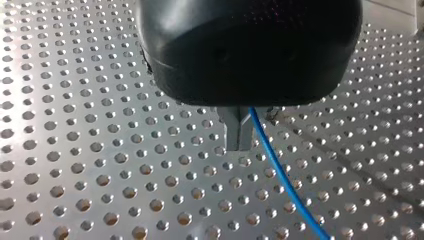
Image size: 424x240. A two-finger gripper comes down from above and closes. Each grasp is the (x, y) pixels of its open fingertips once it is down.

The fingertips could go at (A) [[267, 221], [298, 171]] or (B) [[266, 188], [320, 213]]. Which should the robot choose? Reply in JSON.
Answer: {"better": "A", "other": "finger_hits_object"}

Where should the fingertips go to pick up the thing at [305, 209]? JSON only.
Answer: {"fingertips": [[274, 215], [302, 181]]}

